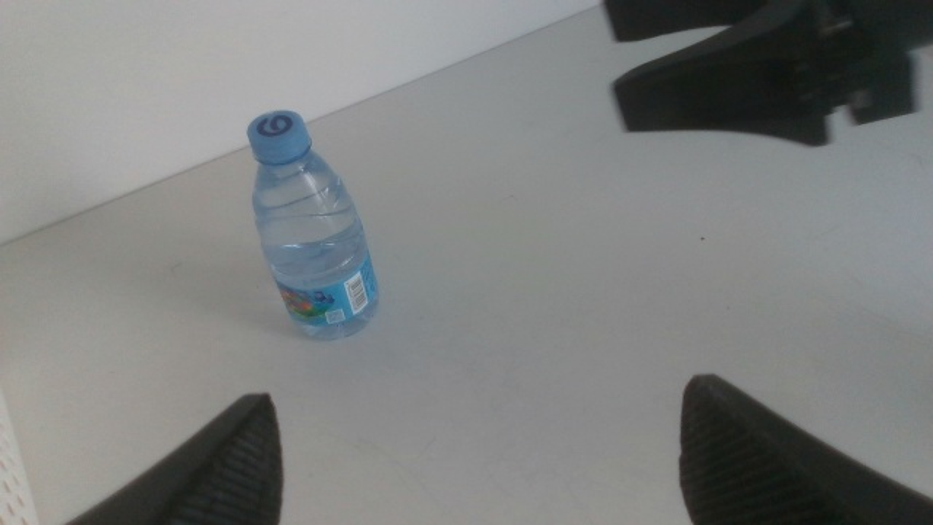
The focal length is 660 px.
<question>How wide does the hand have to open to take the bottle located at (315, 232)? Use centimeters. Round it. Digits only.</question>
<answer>6</answer>
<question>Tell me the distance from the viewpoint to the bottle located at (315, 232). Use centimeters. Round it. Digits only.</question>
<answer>40</answer>
